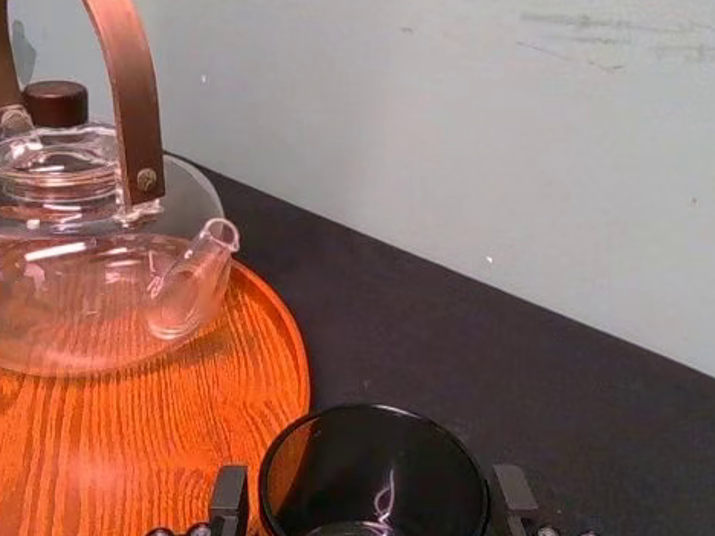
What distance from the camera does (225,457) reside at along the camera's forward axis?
0.783ft

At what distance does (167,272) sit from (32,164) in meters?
0.076

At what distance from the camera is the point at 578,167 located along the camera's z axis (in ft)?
1.133

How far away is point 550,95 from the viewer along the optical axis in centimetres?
34.4

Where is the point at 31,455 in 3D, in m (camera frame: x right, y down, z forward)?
(-0.130, 0.075, 0.232)

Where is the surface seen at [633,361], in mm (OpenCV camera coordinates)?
(150, 51, 326)

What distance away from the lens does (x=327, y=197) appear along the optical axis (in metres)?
0.476

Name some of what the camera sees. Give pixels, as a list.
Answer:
- glass [375,457]

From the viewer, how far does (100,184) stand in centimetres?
25.7

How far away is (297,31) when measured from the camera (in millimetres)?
443

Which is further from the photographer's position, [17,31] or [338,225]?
[17,31]

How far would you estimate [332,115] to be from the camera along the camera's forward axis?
17.59 inches

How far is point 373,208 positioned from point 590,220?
0.522 feet

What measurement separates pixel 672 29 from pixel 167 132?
0.443 metres

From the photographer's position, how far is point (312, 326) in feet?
1.108

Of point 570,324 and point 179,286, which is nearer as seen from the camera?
point 179,286

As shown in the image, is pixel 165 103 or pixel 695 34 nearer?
pixel 695 34

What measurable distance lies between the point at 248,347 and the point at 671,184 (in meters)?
0.236
